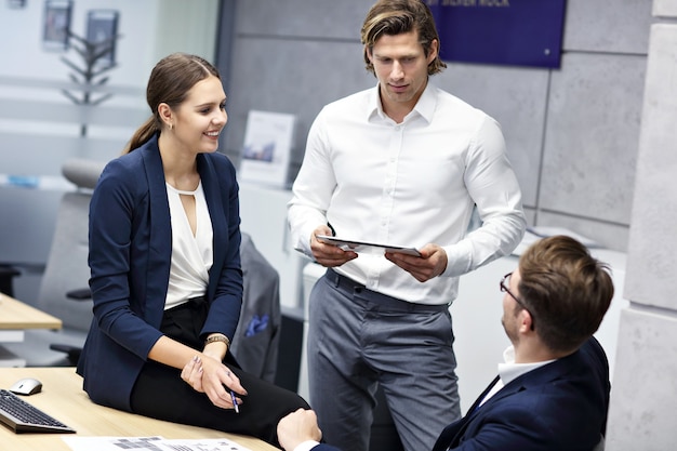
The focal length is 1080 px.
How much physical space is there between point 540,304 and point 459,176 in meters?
0.95

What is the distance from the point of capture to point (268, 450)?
244 cm

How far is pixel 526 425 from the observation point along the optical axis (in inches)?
72.7

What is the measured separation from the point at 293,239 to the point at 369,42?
1.91ft

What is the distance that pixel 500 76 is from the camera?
15.6 ft

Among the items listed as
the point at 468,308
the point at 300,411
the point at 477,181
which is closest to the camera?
the point at 300,411

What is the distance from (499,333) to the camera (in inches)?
155

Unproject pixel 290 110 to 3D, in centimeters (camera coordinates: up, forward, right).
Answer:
(64, 606, -27)

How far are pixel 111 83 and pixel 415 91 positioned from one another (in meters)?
3.80

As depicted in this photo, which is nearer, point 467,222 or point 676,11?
point 676,11

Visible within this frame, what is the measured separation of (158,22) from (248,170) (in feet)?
3.70

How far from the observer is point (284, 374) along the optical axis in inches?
190

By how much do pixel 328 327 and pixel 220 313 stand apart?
1.08 ft

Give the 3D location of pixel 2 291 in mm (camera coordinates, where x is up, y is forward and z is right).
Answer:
(-294, 4812, -1495)

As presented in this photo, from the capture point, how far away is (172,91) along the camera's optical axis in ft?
8.77

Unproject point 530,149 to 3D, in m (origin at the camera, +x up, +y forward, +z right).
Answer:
(0.32, 4.59, 0.82)

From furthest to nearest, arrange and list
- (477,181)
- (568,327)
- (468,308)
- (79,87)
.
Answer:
(79,87) → (468,308) → (477,181) → (568,327)

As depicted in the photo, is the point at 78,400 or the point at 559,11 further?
the point at 559,11

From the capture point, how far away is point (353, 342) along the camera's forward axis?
2.84 metres

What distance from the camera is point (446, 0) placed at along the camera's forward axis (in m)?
4.96

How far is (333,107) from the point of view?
3.00 metres

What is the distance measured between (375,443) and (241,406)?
182cm

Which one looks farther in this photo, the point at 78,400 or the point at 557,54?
the point at 557,54
